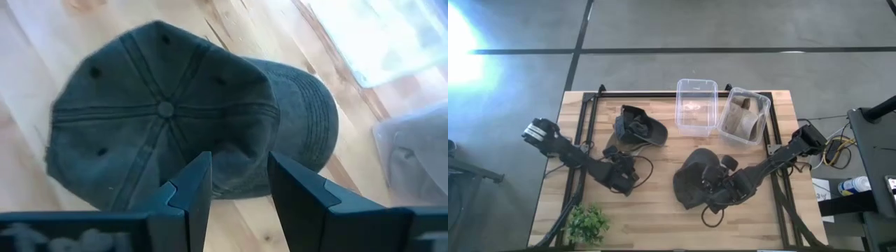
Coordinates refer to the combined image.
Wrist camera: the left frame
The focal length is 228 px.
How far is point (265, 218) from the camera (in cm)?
23.6
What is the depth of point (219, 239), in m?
0.224
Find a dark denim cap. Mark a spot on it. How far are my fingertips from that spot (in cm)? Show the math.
Where the fingertips would meet: at (245, 165), depth ≈ 10.9 cm
Dark denim cap: at (176, 112), depth ≈ 20.4 cm
Forward = object depth - fingertip depth = 20.4 - 10.9 = 9.5 cm
Right of the fingertips ≈ -5.3 cm
Down from the fingertips ≈ -3.0 cm
Distance = √(forward² + right² + down²) = √(9.5² + (-5.3)² + (-3.0)²) = 11.3 cm
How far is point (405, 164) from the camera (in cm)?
26.3
